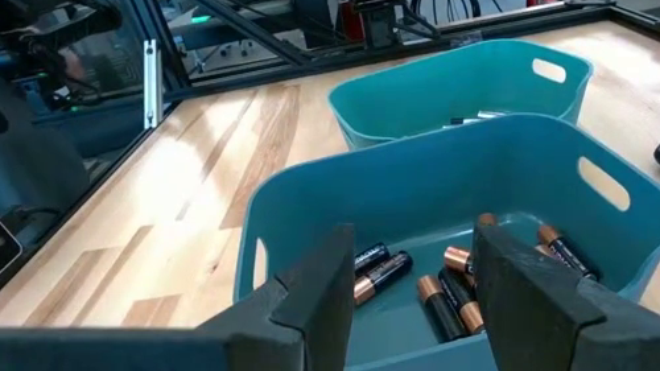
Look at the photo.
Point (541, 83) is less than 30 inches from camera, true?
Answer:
Yes.
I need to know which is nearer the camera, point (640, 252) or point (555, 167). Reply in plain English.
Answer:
Of point (640, 252) and point (555, 167), the lower depth value goes to point (640, 252).
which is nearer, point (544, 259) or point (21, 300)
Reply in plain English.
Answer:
Of point (544, 259) and point (21, 300), the one in front from the camera's view is point (544, 259).
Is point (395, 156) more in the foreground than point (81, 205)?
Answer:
Yes.
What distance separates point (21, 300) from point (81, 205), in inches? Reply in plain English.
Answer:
Point (81, 205) lies at a distance from point (21, 300) of about 5.9 inches.
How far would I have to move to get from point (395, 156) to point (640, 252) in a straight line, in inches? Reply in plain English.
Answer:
The estimated distance from point (640, 252) to point (395, 156) is 5.9 inches.
